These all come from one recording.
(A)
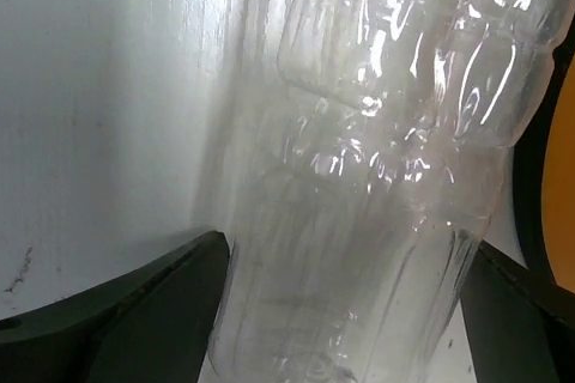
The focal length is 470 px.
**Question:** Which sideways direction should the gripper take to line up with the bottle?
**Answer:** right

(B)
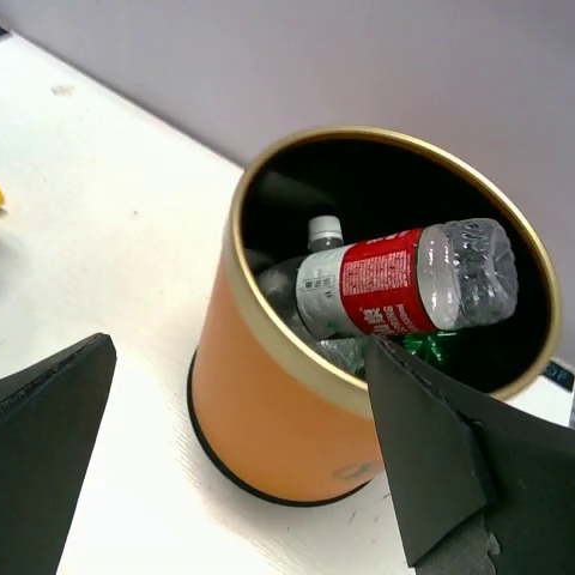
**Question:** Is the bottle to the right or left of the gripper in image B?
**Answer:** right

